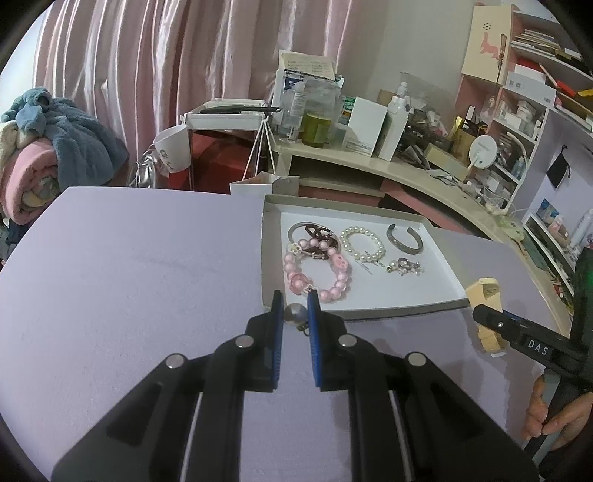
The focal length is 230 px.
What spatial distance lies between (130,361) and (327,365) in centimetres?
18.6

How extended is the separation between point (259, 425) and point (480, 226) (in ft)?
2.561

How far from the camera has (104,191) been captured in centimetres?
30.9

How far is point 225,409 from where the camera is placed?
1.85 inches

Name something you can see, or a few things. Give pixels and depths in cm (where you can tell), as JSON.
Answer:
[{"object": "pink bead bracelet", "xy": [317, 273]}, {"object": "pearl bracelet", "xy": [363, 243]}, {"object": "shallow beige tray", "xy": [268, 260]}, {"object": "white paper bag", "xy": [263, 184], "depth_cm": 56.2}, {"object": "silver cuff", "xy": [404, 239], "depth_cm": 35.4}, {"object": "purple table", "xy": [130, 278], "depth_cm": 20.5}]

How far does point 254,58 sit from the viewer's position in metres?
0.670

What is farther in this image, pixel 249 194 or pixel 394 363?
pixel 249 194

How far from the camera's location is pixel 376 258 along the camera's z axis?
300 mm

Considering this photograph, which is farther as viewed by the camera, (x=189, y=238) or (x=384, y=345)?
(x=189, y=238)

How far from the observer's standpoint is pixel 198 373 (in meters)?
0.066

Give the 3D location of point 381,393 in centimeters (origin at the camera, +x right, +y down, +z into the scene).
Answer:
(2.5, 4.4, 5.2)

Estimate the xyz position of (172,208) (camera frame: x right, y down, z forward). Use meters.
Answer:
(-0.185, -0.051, 0.306)

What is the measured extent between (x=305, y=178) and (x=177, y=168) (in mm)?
373

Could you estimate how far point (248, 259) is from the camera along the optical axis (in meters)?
0.264

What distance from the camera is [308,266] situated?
0.272 metres

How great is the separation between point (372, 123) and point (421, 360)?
744 mm

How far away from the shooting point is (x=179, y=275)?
0.743ft

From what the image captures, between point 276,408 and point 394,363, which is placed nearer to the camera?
point 394,363
